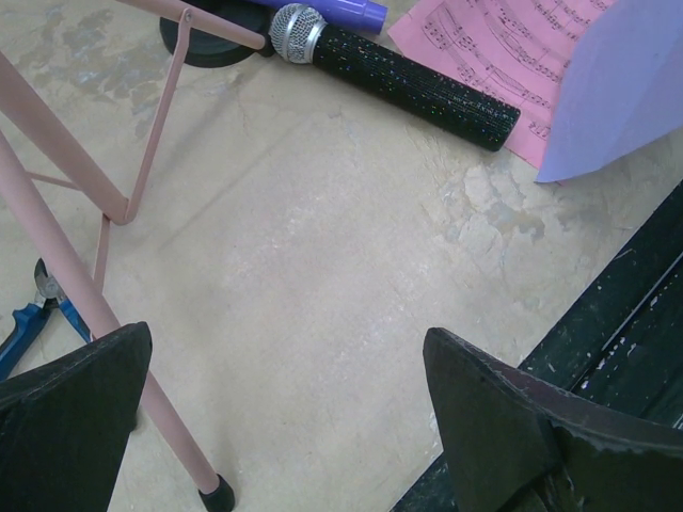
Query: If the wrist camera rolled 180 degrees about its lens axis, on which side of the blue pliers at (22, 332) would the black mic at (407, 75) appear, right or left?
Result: left
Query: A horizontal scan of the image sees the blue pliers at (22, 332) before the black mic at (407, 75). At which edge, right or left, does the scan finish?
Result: right
